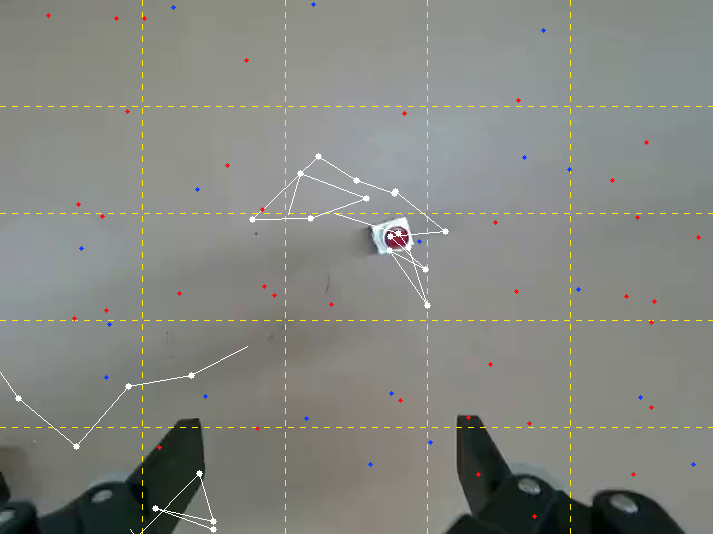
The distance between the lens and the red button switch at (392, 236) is 438 mm.
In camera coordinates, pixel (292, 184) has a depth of 480 mm.
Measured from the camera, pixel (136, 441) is 519 mm away.
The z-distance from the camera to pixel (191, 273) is 491 mm.
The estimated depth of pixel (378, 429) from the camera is 530 mm.
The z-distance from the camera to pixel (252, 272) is 494 mm.
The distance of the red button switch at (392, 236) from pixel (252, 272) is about 170 mm.
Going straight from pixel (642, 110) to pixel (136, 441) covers 708 mm.
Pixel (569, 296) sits 514 mm from the camera.
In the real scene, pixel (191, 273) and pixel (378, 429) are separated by 292 mm, point to point.
